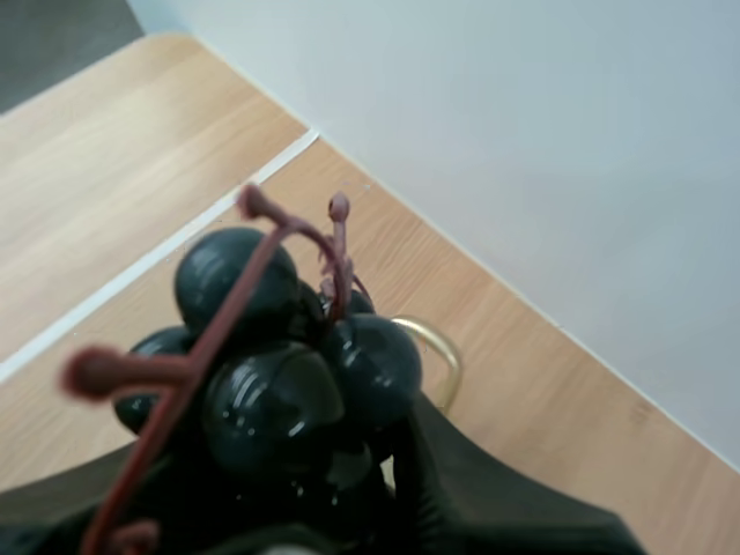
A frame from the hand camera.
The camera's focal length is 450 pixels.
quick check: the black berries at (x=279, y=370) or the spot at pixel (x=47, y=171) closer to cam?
the black berries at (x=279, y=370)
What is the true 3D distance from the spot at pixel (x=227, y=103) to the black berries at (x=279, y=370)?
approx. 41.1 centimetres
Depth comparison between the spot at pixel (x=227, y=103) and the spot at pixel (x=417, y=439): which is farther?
the spot at pixel (x=227, y=103)
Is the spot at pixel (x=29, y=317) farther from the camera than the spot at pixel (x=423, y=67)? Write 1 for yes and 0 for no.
1
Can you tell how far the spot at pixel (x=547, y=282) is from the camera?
approx. 30.3 centimetres
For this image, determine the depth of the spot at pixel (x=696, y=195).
approx. 18.3 centimetres
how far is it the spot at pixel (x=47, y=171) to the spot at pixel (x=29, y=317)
approx. 13.9 centimetres
